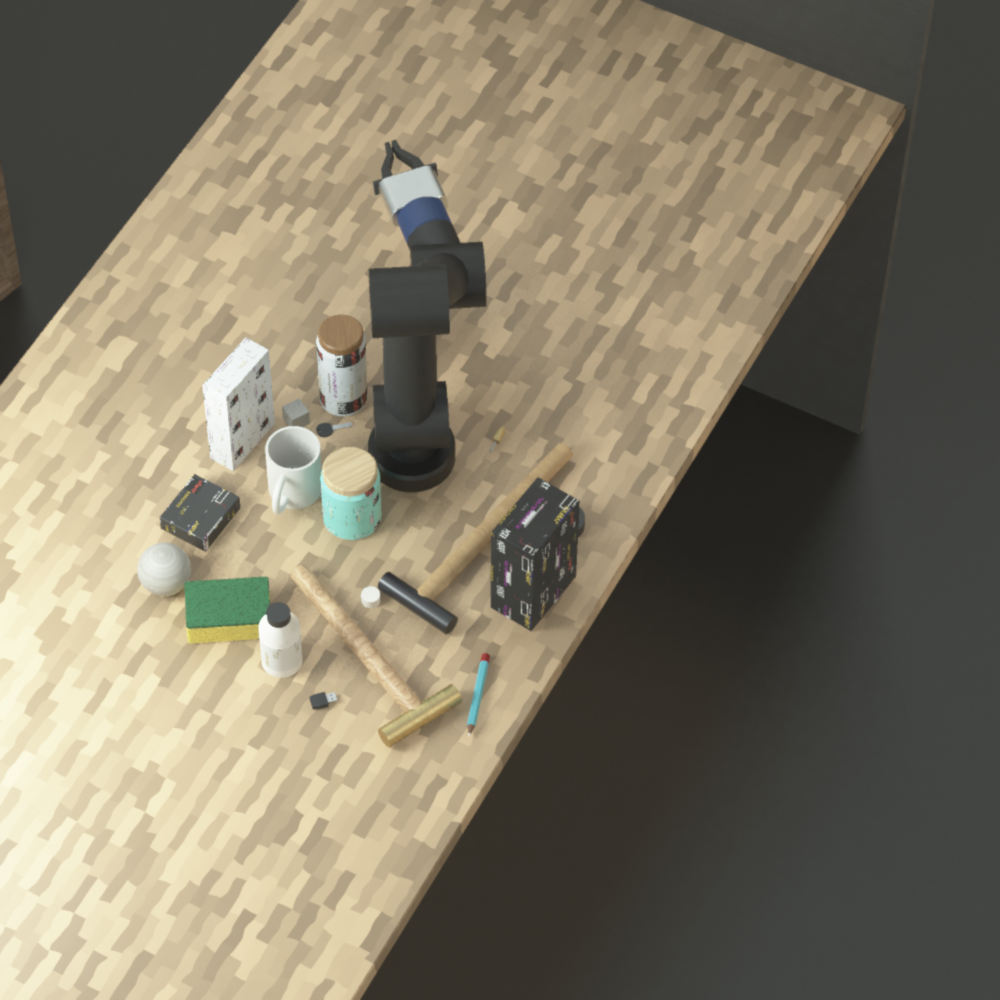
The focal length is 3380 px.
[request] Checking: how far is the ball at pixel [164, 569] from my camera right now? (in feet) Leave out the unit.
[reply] 13.9
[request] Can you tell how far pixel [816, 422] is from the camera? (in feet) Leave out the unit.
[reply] 17.9
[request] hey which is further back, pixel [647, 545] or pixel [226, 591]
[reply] pixel [647, 545]
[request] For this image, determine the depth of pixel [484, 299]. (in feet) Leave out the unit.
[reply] 14.4
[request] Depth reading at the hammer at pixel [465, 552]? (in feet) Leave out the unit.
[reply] 14.1
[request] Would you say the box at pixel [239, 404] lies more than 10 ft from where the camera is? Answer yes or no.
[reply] yes
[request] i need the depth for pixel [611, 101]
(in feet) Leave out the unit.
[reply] 15.7
